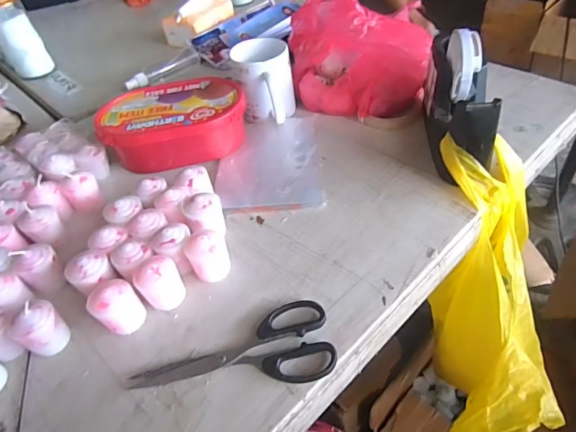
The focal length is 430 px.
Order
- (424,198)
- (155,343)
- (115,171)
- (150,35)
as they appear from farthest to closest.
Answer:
(150,35)
(115,171)
(424,198)
(155,343)

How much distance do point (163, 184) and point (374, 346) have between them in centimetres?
29.4

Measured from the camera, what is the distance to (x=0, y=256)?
0.46 meters

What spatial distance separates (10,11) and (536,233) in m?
1.41

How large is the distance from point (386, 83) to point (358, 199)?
0.582 feet

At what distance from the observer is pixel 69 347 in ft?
1.37

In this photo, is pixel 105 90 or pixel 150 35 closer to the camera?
pixel 105 90

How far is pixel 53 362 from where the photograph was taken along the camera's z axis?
16.11 inches

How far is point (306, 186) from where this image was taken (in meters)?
0.52

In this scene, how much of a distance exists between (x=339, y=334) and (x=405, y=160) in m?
0.26

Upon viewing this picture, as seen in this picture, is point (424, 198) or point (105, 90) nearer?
point (424, 198)

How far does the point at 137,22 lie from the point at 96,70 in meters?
0.26

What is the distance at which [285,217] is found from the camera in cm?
49.2

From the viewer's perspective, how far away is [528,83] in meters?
0.62

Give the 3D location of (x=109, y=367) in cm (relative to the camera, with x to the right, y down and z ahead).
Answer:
(-15.9, 13.6, 39.6)

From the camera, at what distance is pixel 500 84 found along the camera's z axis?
0.62m

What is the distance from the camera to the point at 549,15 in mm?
1895

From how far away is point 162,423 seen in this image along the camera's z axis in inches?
13.94

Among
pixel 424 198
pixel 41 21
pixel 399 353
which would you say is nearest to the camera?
pixel 424 198

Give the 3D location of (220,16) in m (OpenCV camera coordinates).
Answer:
(-0.136, -0.406, 0.884)

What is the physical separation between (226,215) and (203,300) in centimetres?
11.2

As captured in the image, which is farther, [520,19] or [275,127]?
[520,19]

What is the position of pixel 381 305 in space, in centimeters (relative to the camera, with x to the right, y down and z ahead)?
(8.9, 8.5, 39.7)
